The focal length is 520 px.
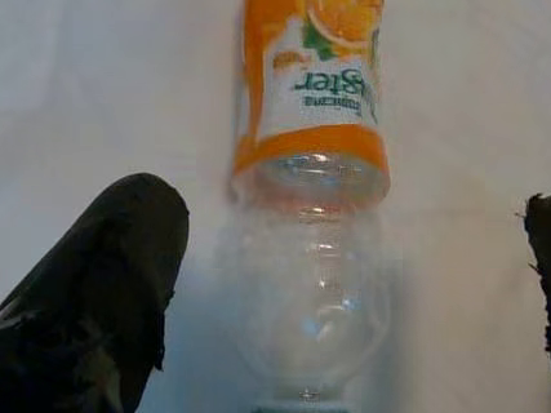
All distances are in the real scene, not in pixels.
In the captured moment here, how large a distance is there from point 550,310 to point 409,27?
0.192 metres

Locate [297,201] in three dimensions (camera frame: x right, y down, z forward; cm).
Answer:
(0.8, -0.2, 18.6)

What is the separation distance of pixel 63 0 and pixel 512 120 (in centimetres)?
21.1

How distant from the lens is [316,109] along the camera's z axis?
16.9 cm

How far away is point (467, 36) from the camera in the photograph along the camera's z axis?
0.255 m

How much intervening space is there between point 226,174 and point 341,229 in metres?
0.050

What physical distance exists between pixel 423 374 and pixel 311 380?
44 mm

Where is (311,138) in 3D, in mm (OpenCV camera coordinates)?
(12, -22, 167)

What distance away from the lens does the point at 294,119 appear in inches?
6.65

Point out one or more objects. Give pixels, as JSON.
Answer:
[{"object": "clear plastic bottle", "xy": [310, 180]}]

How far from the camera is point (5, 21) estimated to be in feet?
0.708

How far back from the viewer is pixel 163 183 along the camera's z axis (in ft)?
0.325

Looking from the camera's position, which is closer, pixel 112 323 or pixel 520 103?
pixel 112 323

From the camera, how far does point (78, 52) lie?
0.708ft

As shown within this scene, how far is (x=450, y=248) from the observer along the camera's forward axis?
214 millimetres

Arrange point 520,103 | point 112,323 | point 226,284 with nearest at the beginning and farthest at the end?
point 112,323
point 226,284
point 520,103

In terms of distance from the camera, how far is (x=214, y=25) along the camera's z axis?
0.229 meters

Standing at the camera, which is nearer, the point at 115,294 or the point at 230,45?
the point at 115,294
